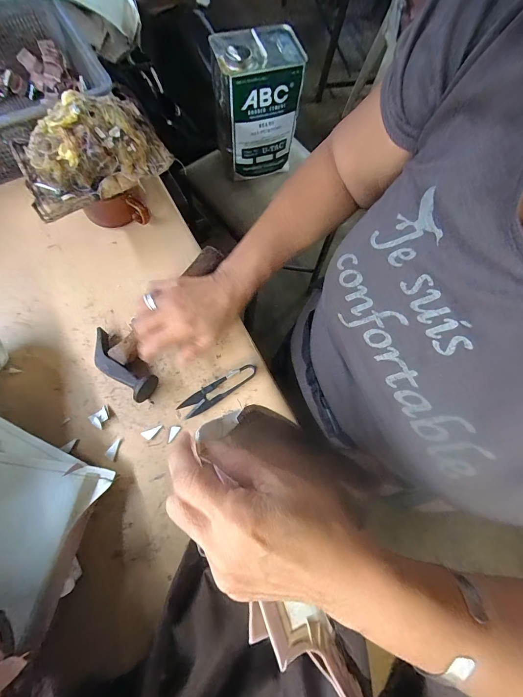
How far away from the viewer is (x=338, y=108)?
1627 mm

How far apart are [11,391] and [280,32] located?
0.744 metres

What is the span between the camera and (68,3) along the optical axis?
475mm

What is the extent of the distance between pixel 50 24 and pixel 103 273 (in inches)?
16.34

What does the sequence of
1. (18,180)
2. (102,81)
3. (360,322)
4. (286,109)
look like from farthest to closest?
(286,109) → (18,180) → (102,81) → (360,322)

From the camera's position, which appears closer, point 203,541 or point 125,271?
point 203,541

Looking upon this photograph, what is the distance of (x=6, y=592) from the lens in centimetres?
26.1

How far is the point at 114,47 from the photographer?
559mm

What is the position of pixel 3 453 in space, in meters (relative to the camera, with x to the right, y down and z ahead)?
(-0.235, 0.096, 0.292)

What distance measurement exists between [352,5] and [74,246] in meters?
1.923

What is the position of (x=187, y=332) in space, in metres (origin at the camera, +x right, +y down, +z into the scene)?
(-0.076, -0.016, 0.329)

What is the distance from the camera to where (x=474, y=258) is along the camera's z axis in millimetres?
182

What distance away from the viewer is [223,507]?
0.525 ft

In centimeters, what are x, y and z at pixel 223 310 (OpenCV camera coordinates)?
(-4.0, -3.9, 33.2)

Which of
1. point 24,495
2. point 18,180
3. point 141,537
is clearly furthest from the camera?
point 18,180

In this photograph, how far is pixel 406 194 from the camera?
0.726 ft

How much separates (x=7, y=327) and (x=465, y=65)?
0.483 metres

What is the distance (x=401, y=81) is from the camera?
22.4 cm

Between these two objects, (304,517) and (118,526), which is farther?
(118,526)

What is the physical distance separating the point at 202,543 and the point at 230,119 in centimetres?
72.1

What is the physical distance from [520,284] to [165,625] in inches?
13.36

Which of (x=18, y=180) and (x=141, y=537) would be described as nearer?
(x=141, y=537)

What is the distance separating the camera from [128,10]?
0.553m
